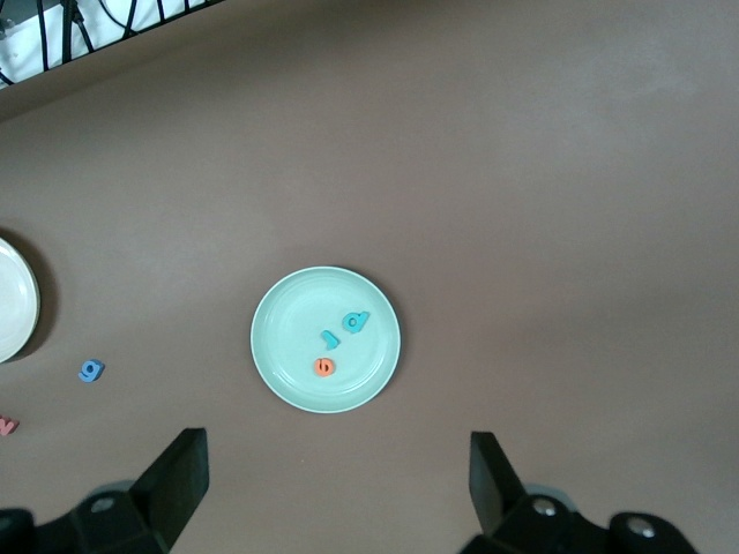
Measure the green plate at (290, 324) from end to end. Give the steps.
Physical span ≈ 20.1 cm
Edge pixels: (249, 339), (401, 339)
Span in pixels = 401 - 249 = 152 px
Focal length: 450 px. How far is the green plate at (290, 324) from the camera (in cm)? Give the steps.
Depth = focal length * physical span / span in pixels = 450 * 20.1 / 152 = 59.5 cm
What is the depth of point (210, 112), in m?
0.590
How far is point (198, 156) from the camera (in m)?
0.598
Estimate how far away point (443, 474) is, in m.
0.627
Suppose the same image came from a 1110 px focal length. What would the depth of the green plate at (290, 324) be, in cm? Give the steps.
Depth = focal length * physical span / span in pixels = 1110 * 20.1 / 152 = 146.8 cm
